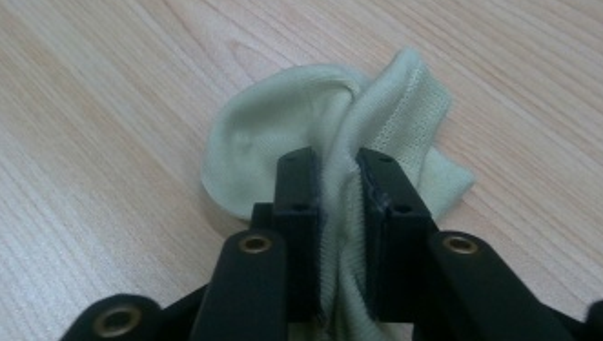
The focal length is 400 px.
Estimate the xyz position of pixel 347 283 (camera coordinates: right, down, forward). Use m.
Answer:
(0.009, 0.023, 0.082)

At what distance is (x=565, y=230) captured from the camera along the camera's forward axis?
12.1 cm

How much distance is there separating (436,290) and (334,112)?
0.178 ft

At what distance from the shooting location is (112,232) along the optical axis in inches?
4.18

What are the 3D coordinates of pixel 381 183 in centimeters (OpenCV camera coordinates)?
(1.6, 0.3, 8.2)

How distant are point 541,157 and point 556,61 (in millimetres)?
45

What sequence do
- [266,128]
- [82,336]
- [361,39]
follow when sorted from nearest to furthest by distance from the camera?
1. [82,336]
2. [266,128]
3. [361,39]

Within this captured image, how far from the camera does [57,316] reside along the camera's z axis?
0.320 feet

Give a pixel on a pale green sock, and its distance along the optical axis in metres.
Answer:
(337, 119), 0.103 metres

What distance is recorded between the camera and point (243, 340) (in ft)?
0.167

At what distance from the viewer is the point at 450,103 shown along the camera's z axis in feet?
0.446

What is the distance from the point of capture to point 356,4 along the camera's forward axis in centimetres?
15.1

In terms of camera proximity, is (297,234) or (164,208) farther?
(164,208)

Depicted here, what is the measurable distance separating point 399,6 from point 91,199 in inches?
5.05

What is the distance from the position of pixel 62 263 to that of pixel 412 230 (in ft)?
0.292

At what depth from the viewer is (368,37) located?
0.476 ft

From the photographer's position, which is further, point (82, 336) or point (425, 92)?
point (425, 92)

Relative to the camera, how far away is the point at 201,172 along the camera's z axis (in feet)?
0.334
